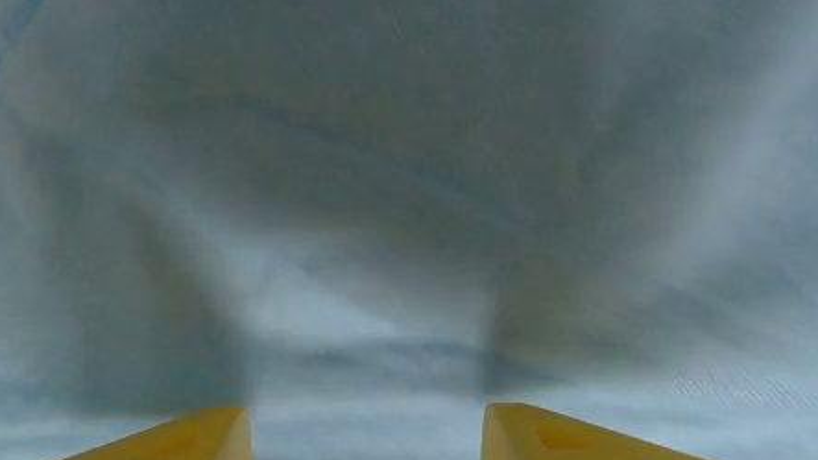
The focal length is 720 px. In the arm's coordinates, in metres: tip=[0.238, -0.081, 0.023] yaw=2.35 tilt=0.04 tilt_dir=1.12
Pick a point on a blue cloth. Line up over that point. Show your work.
Blue cloth: at (360, 87)
Where the gripper would land: (364, 355)
Offset right in the image ≈ 0.000 m
Offset up in the image ≈ 0.043 m
Image right, in the arm's axes = (cos(yaw), sin(yaw)) = (cos(2.35), sin(2.35)) = (-0.703, 0.711)
Image up, in the arm's axes = (-sin(yaw), cos(yaw)) = (-0.711, -0.703)
Move = offset right × image right + offset up × image up = 0.000 × (-0.703, 0.711) + 0.043 × (-0.711, -0.703) = (-0.031, -0.030) m
Target = tip + move = (0.238, -0.081) + (-0.031, -0.030) = (0.207, -0.111) m
Length of the move = √((-0.031)² + (-0.030)²) = 0.043 m
Lined up before the move (within 0.02 m)? 0.043 ≥ 0.02, so no
